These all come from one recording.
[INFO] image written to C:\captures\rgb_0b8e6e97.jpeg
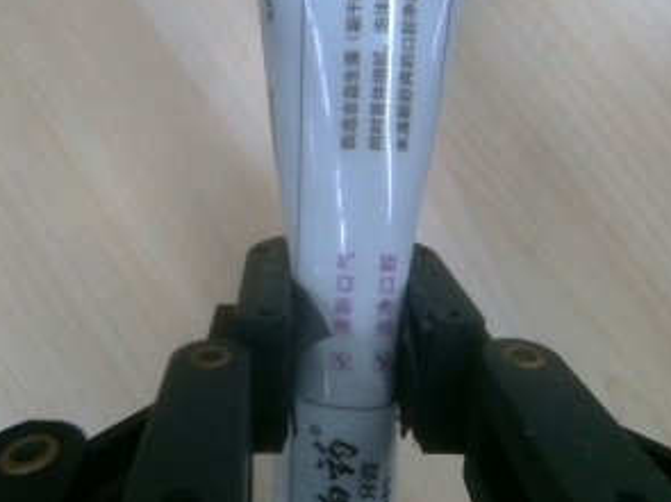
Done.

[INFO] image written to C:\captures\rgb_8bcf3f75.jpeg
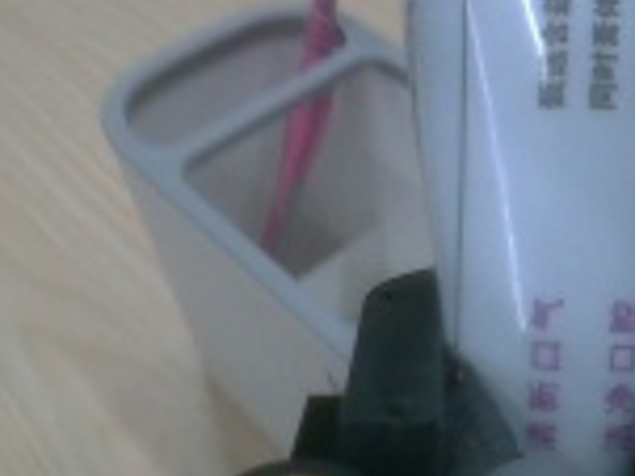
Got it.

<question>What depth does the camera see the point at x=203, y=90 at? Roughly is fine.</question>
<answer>27 cm from the camera.</answer>
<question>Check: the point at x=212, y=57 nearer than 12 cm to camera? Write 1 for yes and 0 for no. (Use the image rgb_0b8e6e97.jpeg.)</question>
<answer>0</answer>
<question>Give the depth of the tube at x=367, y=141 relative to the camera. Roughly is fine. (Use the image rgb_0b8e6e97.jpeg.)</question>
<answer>I'd estimate 8 cm.</answer>
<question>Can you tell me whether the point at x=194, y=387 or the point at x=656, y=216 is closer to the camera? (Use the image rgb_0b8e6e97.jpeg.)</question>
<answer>The point at x=194, y=387 is in front.</answer>
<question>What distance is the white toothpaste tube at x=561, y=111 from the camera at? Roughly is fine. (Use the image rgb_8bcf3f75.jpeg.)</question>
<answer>8 cm or so.</answer>
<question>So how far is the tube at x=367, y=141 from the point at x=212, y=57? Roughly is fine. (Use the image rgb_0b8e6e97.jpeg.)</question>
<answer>Somewhere around 14 cm.</answer>
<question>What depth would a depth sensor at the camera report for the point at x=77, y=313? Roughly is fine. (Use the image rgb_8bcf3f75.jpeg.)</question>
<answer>Approximately 35 cm.</answer>
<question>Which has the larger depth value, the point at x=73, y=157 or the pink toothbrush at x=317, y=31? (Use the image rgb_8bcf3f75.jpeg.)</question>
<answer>The point at x=73, y=157 is the more distant one.</answer>
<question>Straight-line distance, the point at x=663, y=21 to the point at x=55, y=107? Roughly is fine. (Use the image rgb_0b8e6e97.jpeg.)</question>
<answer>Close to 26 cm.</answer>
